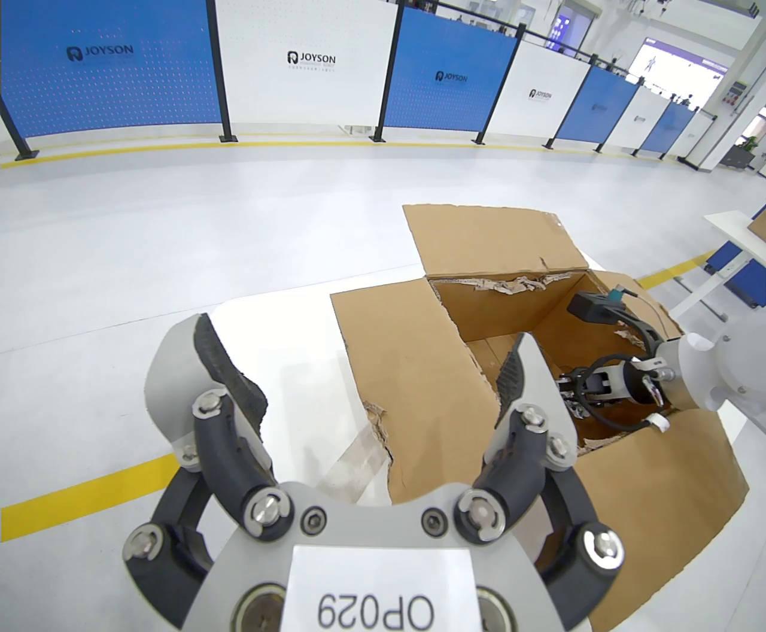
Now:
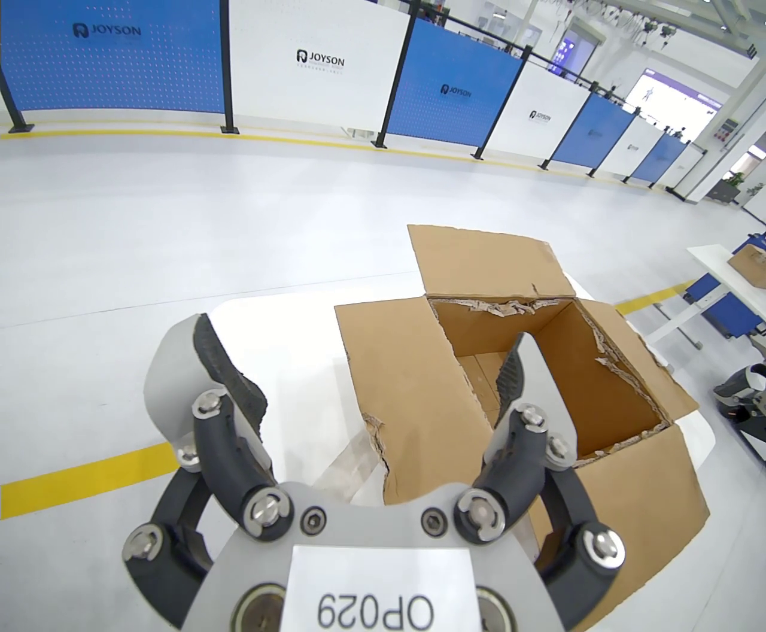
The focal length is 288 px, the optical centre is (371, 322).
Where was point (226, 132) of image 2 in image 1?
[225, 141]
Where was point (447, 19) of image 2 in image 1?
[438, 5]
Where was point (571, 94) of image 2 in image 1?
[571, 70]
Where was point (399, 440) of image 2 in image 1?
[403, 428]
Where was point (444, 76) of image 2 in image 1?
[438, 63]
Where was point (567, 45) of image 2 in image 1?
[563, 21]
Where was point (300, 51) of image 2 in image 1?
[291, 53]
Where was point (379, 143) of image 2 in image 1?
[377, 138]
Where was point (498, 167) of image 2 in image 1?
[500, 151]
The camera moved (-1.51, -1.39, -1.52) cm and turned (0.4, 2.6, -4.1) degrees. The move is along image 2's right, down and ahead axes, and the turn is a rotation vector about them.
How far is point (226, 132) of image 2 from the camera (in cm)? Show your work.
Same point in image 1: (225, 141)
Lens distortion: too large to triangulate
Estimated depth: about 229.7 cm
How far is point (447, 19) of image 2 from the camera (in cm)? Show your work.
Same point in image 1: (438, 5)
Lens distortion: too large to triangulate
Estimated depth: about 232.0 cm
